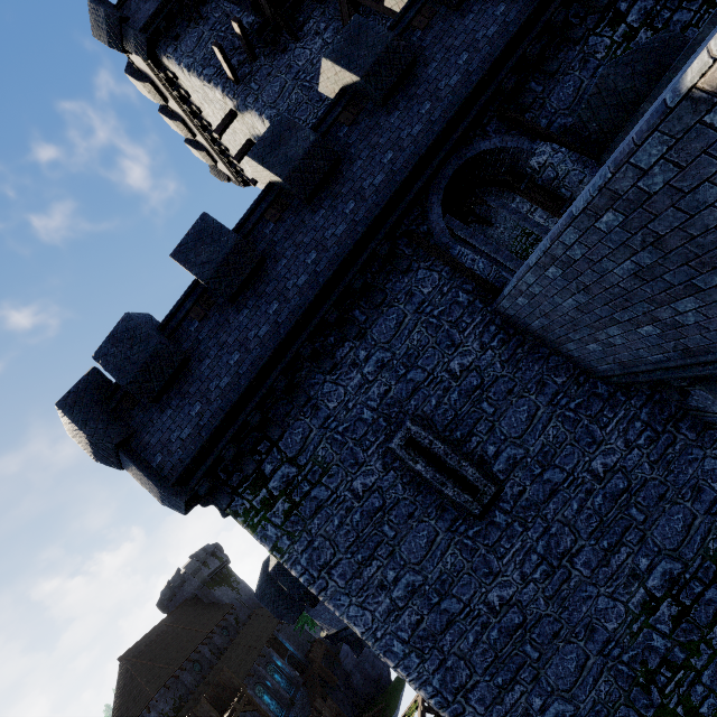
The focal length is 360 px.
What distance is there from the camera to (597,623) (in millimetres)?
7168

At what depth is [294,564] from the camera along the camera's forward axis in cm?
821

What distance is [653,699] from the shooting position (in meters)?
6.88

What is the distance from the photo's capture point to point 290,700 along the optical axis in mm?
38125

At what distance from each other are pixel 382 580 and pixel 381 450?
277 cm

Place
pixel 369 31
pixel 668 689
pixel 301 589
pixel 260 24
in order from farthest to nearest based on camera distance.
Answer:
pixel 260 24 > pixel 301 589 > pixel 369 31 > pixel 668 689

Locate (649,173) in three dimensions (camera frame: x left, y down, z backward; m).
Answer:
(-2.51, -1.60, -3.10)

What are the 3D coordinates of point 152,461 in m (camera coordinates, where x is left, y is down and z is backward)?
(4.82, 2.41, -8.41)

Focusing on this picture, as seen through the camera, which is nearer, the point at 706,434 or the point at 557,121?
the point at 706,434

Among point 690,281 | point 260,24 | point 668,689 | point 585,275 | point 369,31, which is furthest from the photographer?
point 260,24

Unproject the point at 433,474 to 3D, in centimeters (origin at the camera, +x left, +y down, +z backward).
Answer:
(-161, 250, -774)

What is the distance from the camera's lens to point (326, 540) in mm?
8102

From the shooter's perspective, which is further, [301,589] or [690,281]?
[301,589]

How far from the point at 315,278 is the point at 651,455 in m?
8.13

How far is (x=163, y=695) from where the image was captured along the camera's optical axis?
112ft

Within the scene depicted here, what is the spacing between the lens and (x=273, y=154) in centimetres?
841

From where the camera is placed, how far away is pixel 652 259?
3.88 metres

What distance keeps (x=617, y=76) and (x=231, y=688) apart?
136 feet

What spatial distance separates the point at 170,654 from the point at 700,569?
162 ft

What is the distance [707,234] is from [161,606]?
6445 cm

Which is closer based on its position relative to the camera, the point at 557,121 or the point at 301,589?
the point at 557,121

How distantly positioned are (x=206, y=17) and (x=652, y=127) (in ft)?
69.2

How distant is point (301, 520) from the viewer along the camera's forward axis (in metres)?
8.23
